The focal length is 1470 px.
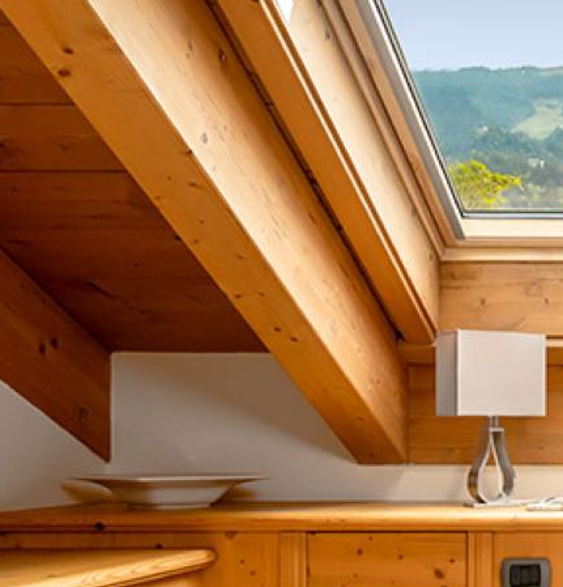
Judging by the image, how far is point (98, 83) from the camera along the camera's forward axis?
2.42 meters

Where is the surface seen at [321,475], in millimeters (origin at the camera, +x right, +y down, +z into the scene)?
(105, 471, 3791)

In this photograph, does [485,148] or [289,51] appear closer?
[289,51]

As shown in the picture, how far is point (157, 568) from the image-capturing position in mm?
2946

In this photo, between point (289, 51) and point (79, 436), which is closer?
point (289, 51)

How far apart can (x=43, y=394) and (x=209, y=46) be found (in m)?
1.27

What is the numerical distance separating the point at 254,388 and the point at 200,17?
1.44m

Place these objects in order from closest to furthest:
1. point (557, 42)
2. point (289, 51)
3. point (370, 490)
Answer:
point (289, 51) → point (557, 42) → point (370, 490)

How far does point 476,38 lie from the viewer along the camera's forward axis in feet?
10.4

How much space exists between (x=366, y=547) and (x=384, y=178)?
820 millimetres

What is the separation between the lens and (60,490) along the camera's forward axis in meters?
3.69

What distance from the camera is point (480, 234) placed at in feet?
11.8

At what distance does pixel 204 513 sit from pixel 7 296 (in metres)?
0.69

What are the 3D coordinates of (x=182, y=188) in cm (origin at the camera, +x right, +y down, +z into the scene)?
(-18, -19, 267)

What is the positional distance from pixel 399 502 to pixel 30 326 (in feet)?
3.33

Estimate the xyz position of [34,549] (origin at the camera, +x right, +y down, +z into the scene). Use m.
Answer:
(-0.55, 0.57, 3.27)

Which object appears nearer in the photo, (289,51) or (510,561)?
(289,51)

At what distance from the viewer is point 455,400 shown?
3340 millimetres

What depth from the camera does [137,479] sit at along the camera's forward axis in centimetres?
337

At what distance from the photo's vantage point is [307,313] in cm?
306

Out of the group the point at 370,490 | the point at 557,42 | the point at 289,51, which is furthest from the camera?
the point at 370,490

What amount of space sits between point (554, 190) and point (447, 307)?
0.40 m

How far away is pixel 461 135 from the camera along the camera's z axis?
11.1 feet
